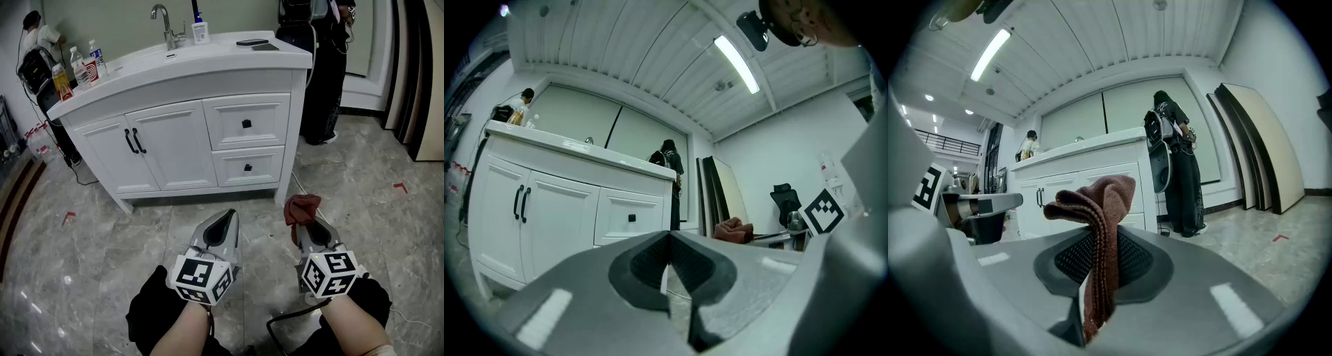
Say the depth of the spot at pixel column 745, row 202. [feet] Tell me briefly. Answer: About 6.6 feet.
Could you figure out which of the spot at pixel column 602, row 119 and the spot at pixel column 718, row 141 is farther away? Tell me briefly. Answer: I think the spot at pixel column 718, row 141.
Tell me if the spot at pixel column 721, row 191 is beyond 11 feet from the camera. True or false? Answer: false
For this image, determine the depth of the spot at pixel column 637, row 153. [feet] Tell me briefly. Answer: Maybe 6.1 feet.
